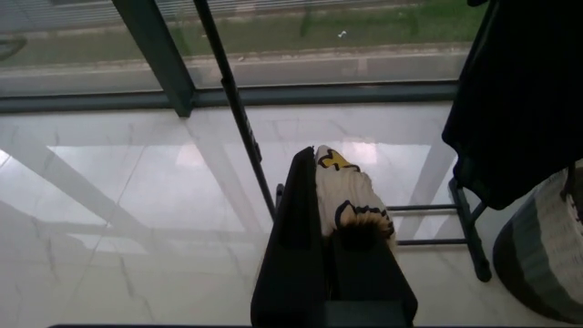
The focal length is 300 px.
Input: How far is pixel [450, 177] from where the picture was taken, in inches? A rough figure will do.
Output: 47
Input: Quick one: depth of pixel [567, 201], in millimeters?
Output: 648
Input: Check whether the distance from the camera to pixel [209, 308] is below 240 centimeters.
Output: Yes.
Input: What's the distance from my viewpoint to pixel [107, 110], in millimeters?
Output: 1640
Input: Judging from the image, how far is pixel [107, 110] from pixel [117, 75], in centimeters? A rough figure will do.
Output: 25
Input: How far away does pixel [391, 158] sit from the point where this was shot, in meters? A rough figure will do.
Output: 1.29
